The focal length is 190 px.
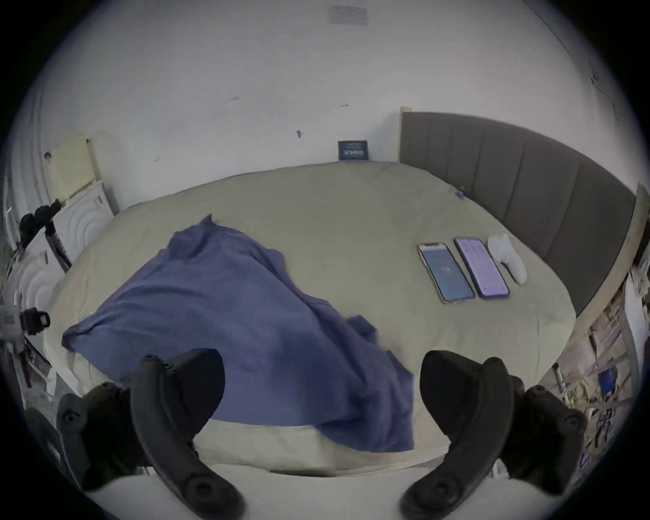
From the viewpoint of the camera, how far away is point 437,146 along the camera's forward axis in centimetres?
61.4

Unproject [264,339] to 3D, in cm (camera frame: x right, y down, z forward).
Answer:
(-8.4, 10.8, 24.2)

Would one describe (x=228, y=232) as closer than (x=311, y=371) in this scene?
No

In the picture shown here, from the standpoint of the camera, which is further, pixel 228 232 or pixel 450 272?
pixel 228 232

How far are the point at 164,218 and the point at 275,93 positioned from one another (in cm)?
85.1

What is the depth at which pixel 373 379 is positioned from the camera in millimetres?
193

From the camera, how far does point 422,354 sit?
0.224 meters

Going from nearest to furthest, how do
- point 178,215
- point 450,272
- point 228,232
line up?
point 450,272 → point 228,232 → point 178,215

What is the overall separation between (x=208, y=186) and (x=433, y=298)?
1.112 m

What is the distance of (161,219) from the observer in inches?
23.76

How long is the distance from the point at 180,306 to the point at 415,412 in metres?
0.384

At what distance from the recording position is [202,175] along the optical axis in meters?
0.995

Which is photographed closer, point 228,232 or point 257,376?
point 257,376

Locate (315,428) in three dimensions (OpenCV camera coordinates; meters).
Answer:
(-0.012, 0.198, 0.169)

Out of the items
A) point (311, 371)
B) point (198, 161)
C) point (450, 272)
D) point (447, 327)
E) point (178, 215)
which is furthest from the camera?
point (198, 161)

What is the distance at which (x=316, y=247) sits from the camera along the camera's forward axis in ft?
1.327

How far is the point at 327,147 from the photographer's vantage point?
3.303 feet

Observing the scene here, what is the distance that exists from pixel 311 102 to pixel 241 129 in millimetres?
422

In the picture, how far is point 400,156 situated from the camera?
0.970 metres

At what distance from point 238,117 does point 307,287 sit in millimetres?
1092

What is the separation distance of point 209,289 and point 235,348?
136 mm

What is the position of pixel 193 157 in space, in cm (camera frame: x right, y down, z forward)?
(-82.8, -64.5, 91.0)

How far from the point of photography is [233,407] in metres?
0.179
